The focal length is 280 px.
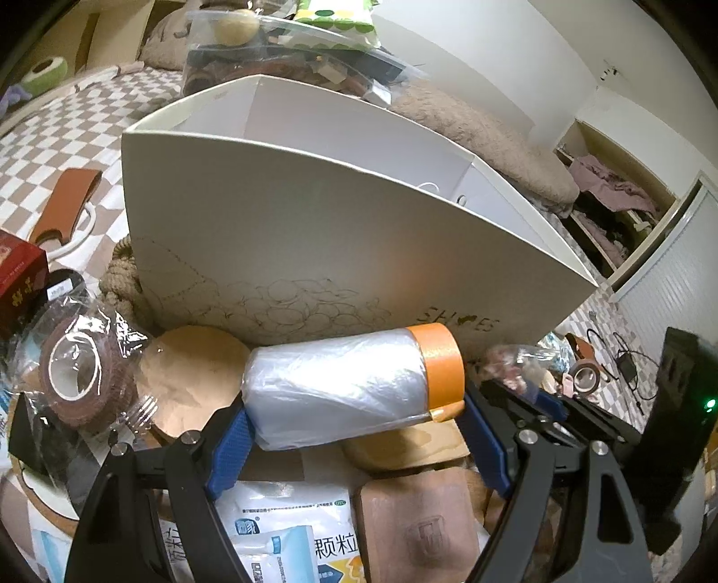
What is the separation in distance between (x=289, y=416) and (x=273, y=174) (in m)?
0.08

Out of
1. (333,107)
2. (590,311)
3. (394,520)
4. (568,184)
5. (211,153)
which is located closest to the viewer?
(211,153)

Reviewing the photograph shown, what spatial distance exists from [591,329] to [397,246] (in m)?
0.64

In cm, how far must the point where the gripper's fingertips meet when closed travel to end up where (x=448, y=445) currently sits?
7.4

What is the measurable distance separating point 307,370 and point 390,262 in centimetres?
5.8

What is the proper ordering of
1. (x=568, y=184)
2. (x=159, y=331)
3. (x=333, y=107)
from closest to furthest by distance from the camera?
(x=159, y=331), (x=333, y=107), (x=568, y=184)

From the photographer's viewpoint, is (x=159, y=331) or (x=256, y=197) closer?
(x=256, y=197)

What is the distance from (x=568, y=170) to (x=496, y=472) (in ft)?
5.57

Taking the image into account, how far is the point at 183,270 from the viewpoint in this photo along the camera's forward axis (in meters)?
0.10

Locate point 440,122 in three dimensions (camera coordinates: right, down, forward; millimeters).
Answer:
(288, -633, 758)

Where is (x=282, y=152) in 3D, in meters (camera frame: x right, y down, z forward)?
(-0.023, -0.049, 0.075)

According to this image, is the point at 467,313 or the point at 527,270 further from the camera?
the point at 467,313

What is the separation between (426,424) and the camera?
14.5cm

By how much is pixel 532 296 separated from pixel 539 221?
132 mm

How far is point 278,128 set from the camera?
27.0 centimetres

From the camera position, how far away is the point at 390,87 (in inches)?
13.58

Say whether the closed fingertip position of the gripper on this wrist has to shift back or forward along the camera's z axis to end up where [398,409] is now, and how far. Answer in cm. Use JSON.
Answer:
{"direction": "back", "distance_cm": 3.9}

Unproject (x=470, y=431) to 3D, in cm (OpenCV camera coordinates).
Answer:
(4.3, 4.6, 9.0)

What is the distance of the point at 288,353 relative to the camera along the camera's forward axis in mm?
99

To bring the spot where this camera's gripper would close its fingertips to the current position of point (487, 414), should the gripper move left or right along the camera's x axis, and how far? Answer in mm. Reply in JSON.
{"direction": "right", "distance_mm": 46}

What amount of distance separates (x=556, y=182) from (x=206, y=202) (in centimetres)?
141.4

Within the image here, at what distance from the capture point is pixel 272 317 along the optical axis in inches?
5.48

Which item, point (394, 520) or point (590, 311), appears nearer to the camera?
point (394, 520)

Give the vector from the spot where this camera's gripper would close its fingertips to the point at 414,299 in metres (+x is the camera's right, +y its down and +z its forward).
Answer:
(0.031, -0.039, 0.010)

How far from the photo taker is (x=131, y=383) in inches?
3.23

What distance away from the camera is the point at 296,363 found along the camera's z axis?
9.5cm

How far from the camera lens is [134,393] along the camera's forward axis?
0.08m
